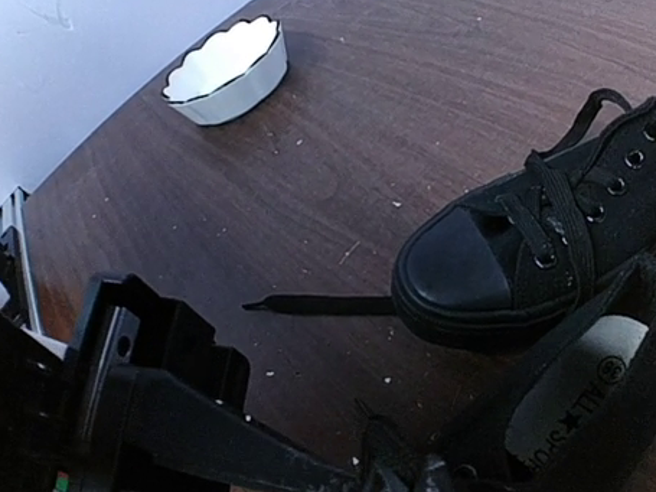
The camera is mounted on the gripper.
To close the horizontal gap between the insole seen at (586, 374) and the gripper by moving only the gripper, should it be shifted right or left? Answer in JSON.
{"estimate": "right"}
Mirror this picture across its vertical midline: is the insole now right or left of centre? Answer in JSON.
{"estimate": "left"}
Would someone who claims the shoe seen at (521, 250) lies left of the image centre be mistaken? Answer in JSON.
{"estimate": "yes"}
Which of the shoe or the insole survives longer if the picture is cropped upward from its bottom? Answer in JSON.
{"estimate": "the shoe"}
